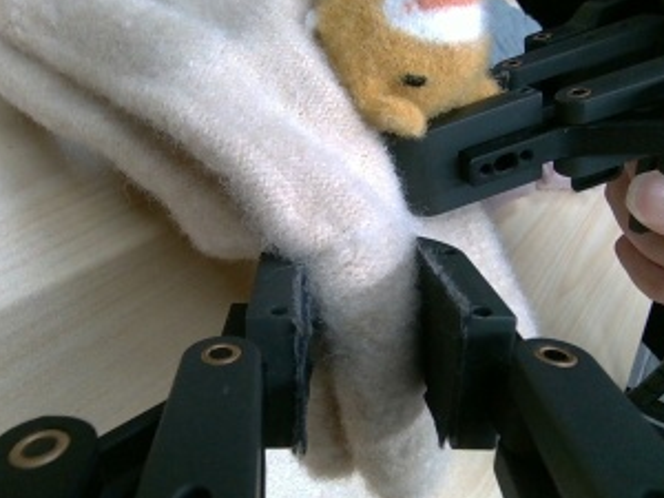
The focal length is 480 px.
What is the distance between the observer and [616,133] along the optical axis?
11.0cm

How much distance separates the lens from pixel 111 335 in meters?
0.129

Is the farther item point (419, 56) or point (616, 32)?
point (616, 32)

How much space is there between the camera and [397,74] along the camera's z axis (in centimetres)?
9.5

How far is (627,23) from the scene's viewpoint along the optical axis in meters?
0.144

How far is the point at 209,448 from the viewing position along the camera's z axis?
0.169 ft

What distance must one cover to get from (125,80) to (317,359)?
0.066 m

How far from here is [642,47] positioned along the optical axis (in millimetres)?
142

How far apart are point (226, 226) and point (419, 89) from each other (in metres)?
0.048

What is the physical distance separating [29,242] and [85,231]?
14 millimetres

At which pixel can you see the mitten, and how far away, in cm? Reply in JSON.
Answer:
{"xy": [291, 191], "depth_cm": 8.8}

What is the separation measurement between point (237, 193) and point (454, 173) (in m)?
0.044

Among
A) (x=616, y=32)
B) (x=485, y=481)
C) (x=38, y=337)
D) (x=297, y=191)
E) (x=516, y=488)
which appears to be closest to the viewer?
(x=516, y=488)

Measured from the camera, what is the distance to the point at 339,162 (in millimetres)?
91

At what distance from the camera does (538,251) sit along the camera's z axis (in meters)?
0.277

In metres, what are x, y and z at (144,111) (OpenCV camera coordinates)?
(-0.036, -0.026, 0.090)

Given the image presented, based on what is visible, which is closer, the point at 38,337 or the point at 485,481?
the point at 38,337

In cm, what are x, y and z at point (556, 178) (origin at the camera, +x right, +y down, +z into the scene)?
(13.6, -4.3, 29.5)
